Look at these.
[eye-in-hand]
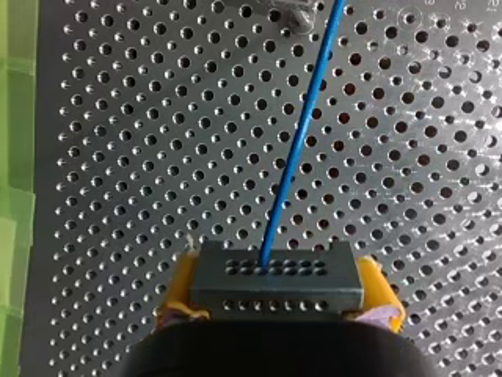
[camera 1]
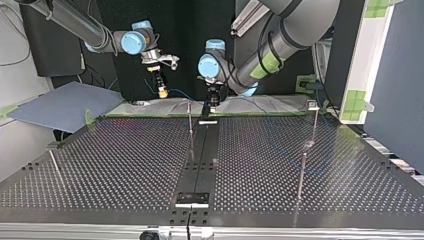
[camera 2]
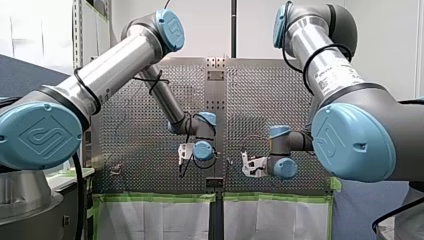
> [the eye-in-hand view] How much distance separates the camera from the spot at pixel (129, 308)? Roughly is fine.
16 inches
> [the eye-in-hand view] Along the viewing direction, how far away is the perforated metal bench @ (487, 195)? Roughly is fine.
13 inches
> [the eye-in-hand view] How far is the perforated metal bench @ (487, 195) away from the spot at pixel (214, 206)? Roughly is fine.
8 inches
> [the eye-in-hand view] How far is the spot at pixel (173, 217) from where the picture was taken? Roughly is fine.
15 inches
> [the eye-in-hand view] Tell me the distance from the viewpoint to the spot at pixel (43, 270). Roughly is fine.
16 inches
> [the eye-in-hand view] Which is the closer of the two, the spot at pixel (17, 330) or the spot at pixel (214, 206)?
The spot at pixel (214, 206)
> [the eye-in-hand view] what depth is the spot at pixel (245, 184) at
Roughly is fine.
14 inches
